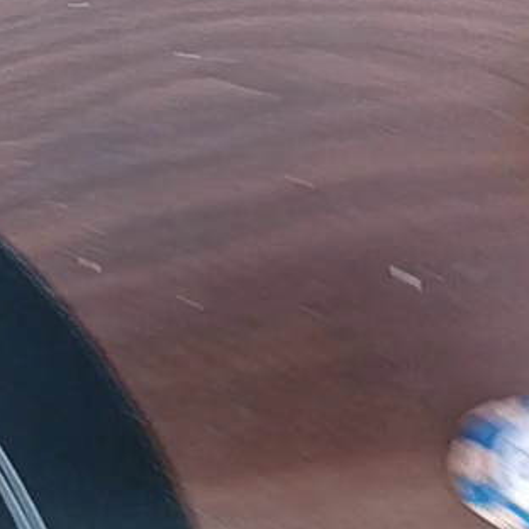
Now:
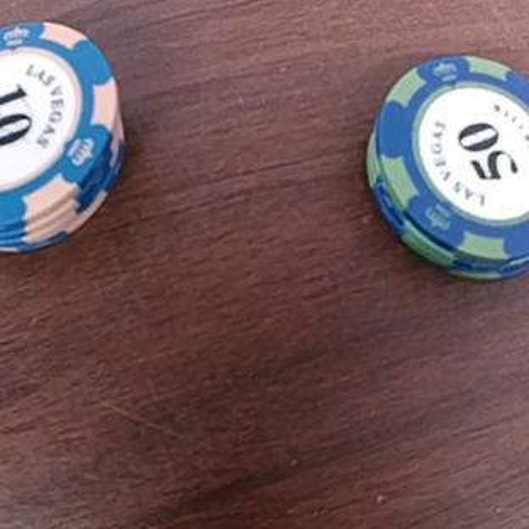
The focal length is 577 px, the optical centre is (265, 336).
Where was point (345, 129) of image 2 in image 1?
out of view
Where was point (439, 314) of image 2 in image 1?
out of view
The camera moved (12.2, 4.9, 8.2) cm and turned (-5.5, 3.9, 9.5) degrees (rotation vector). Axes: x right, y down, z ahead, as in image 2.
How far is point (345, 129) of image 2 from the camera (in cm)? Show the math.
Same point in image 1: out of view, so can't triangulate
Depth ≈ 10.7 cm
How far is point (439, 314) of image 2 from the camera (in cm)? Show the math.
Same point in image 1: out of view, so can't triangulate
Depth ≈ 10.4 cm
